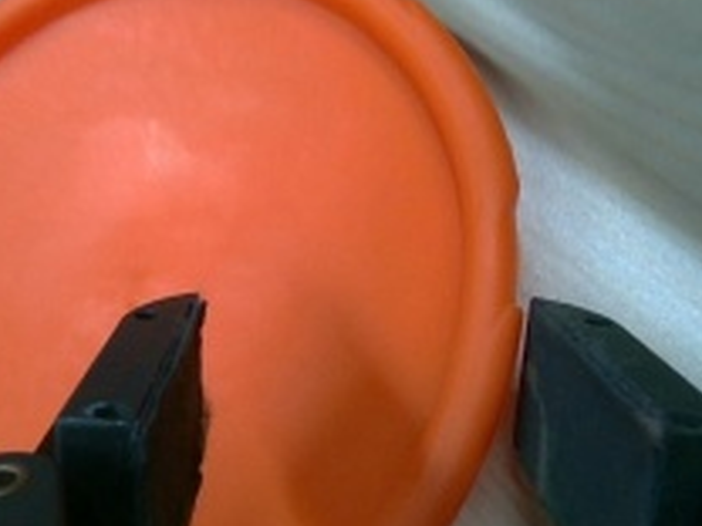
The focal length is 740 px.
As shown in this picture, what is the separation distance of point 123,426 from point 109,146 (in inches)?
3.79

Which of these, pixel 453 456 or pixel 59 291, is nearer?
pixel 453 456

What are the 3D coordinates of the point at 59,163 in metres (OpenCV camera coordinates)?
(-0.062, -0.021, 0.151)

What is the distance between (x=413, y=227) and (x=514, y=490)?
4.5cm

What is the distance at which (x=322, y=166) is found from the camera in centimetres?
13.6

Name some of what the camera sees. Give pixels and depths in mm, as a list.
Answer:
- plate (153,278): 142 mm

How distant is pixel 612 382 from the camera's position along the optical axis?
75 mm

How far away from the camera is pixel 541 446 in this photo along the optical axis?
9.4 centimetres

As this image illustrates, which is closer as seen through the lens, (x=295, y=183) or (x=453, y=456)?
(x=453, y=456)

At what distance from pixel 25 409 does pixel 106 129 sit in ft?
0.194

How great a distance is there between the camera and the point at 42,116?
0.503 ft

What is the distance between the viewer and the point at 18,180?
151mm

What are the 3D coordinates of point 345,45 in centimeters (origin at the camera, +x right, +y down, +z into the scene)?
(-0.1, -4.0, 13.6)

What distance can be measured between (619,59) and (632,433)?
0.279ft

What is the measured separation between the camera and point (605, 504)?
0.247ft

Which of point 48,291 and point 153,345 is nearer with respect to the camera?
point 153,345

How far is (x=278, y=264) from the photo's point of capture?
5.30 inches

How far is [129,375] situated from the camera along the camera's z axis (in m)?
0.077
